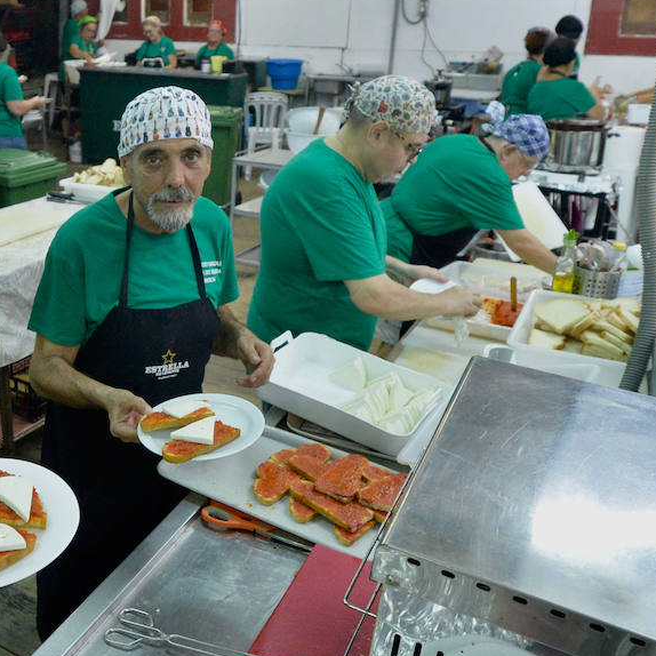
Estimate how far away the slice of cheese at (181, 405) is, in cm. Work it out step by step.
Edges: (155, 410), (206, 393)
Actual span ≈ 13.7 cm
Span in the image = √((206 - 155)² + (410 - 393)²) = 54 px
Focal length ≈ 770 px
Depth = focal length · actual span / span in the image = 770 · 13.7 / 54 = 195.4 cm
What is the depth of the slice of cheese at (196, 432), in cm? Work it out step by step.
Edges: (170, 433), (214, 439)
Actual span ≈ 10.5 cm
Span in the image = √((214 - 170)² + (439 - 433)²) = 44 px
Depth = focal length · actual span / span in the image = 770 · 10.5 / 44 = 183.8 cm
